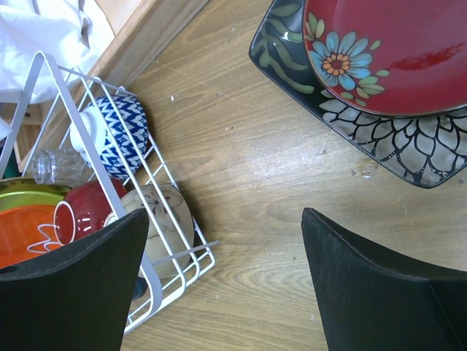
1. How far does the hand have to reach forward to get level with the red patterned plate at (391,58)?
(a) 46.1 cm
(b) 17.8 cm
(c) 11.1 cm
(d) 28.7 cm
c
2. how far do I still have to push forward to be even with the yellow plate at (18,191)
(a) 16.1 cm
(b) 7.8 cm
a
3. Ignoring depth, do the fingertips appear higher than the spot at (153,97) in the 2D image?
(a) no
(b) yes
a
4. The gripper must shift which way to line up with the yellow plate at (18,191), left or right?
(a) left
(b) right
a
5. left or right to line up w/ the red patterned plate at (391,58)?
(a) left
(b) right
b
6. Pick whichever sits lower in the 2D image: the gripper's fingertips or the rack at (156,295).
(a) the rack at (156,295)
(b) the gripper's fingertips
a
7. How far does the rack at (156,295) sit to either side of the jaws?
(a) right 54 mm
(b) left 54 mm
b
